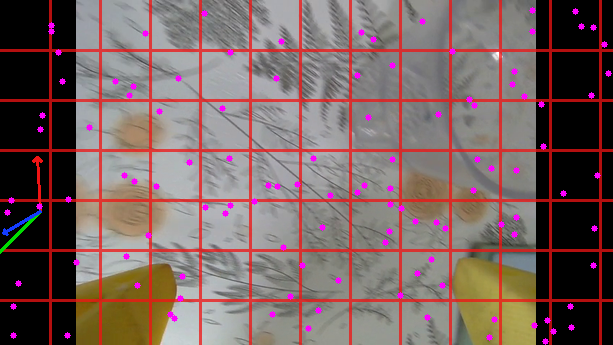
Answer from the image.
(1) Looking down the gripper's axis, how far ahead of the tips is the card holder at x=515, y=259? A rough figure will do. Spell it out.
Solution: Nine centimetres.
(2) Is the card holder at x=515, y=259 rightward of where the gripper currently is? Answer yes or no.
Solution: Yes.
